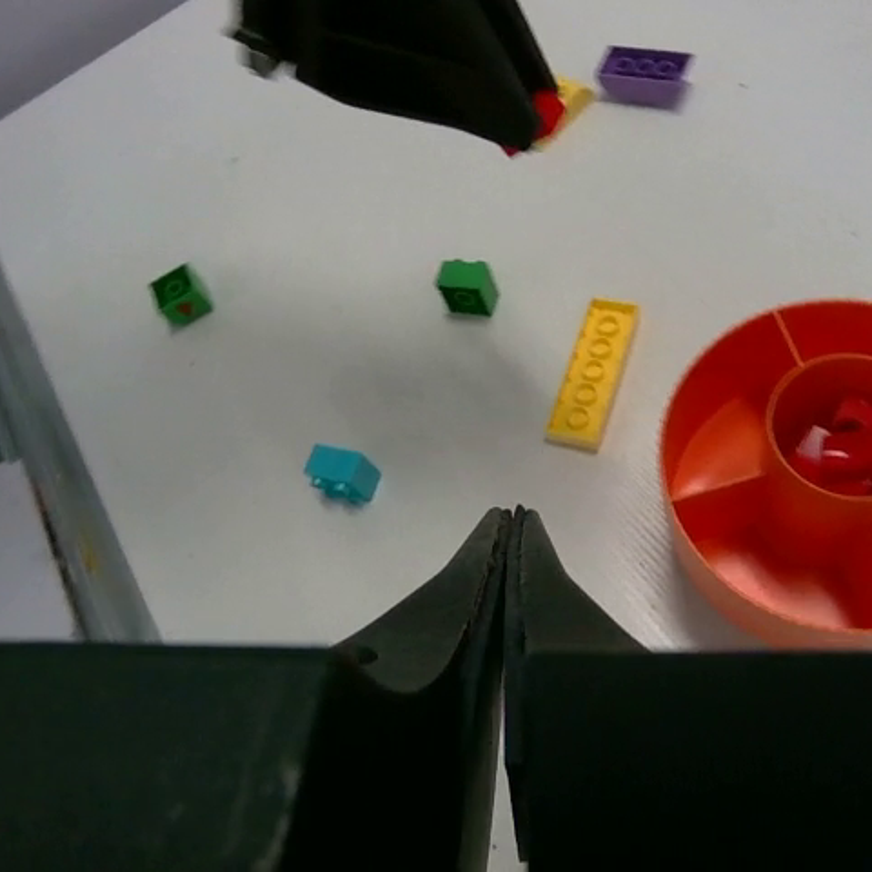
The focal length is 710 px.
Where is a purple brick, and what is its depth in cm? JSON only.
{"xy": [645, 77], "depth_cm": 50.6}
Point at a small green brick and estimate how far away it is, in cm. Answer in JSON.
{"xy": [467, 289], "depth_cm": 44.6}
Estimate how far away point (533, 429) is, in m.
0.428
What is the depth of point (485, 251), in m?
0.493
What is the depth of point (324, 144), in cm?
57.3
